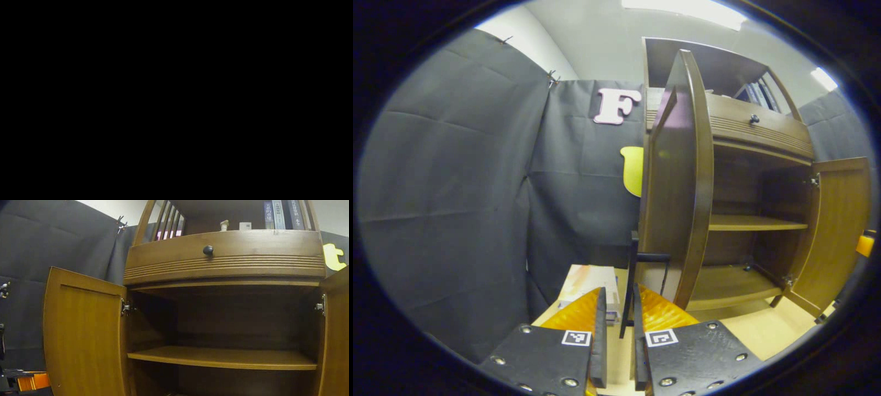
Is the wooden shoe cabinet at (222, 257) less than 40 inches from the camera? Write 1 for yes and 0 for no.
1
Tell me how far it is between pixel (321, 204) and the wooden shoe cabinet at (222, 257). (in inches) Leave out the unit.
63.0
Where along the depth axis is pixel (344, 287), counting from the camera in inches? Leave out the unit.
8.9
